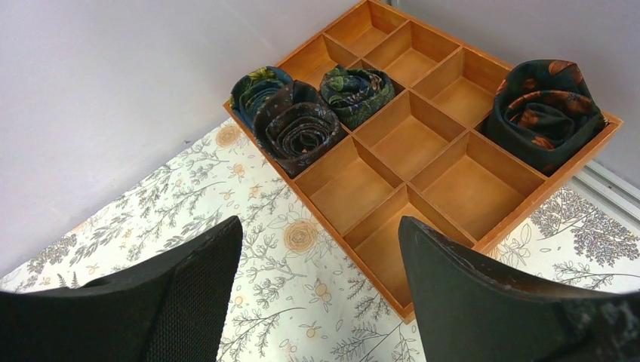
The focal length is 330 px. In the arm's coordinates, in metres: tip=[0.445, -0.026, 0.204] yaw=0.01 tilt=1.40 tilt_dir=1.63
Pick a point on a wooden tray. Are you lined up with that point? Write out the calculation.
Wooden tray: pixel (361, 182)
Going straight down, the gripper lands at: (380, 301)
Gap right in the image ≈ -0.011 m
Gap up in the image ≈ 0.131 m
Image right, in the arm's axes = (cos(yaw), sin(yaw)) = (cos(0.01), sin(0.01)) = (1.000, 0.010)
Image up, in the arm's axes = (-sin(yaw), cos(yaw)) = (-0.010, 1.000)
Move = gap right * image right + gap up * image up = -0.011 * (1.000, 0.010) + 0.131 * (-0.010, 1.000) = (-0.012, 0.131) m
Goal = tip + move = (0.445, -0.026) + (-0.012, 0.131) = (0.433, 0.105) m
Length of the move = sqrt((-0.012)^2 + 0.131^2) = 0.132 m
Lined up (within 0.02 m)? 0.132 >= 0.02, so no
